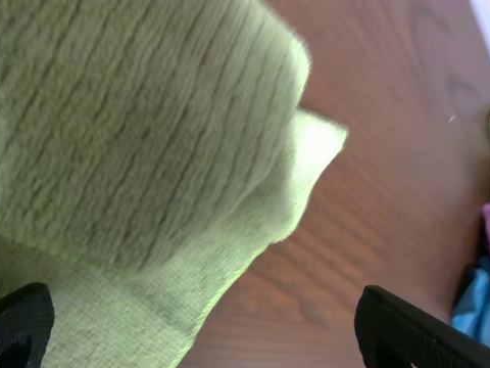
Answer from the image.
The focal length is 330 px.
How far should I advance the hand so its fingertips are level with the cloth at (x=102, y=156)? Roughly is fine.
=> Roughly 1 centimeter ahead of the tips.
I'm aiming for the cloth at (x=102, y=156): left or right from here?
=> Left.
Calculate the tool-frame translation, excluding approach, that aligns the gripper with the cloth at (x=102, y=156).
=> Shift 2.5 cm to the left and 4.0 cm up.
